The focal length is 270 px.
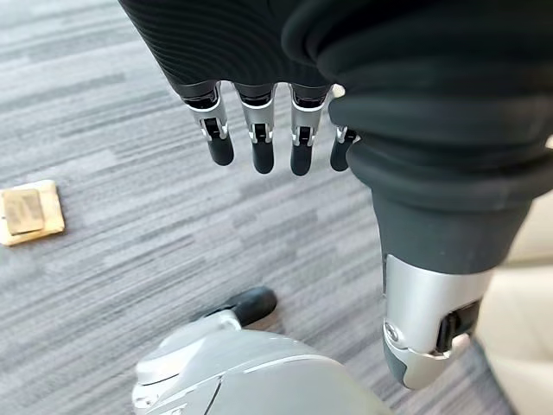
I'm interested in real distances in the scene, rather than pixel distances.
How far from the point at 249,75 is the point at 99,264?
599 millimetres

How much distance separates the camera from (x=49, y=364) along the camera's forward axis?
49.1 cm

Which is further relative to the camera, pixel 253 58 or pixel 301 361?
pixel 301 361

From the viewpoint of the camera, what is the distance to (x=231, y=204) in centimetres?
62.9

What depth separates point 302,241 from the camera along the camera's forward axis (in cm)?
64.5

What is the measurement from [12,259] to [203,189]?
0.381 metres

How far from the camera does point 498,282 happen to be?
0.496 m

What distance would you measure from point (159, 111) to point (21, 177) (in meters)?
0.311

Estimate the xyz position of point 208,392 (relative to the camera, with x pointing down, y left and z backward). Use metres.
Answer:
(0.113, 0.050, -0.180)

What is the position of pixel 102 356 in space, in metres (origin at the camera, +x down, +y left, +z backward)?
(0.254, 0.343, -0.512)

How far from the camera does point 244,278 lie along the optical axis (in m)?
0.598

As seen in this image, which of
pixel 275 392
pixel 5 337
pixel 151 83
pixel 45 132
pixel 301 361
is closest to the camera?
pixel 275 392

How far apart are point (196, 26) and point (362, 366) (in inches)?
27.05

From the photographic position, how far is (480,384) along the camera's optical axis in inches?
25.88

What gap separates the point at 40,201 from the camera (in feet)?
1.758

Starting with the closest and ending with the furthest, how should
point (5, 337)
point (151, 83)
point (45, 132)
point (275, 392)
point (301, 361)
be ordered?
point (275, 392)
point (301, 361)
point (5, 337)
point (45, 132)
point (151, 83)

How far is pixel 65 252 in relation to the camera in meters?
0.536

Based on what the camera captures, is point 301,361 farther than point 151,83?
No

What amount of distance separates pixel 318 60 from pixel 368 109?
16 millimetres

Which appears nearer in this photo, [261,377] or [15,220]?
[261,377]

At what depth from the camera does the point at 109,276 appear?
0.544m

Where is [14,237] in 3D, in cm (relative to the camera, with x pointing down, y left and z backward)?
(2.8, 51.4, -51.1)

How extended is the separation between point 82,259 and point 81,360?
7.40 inches
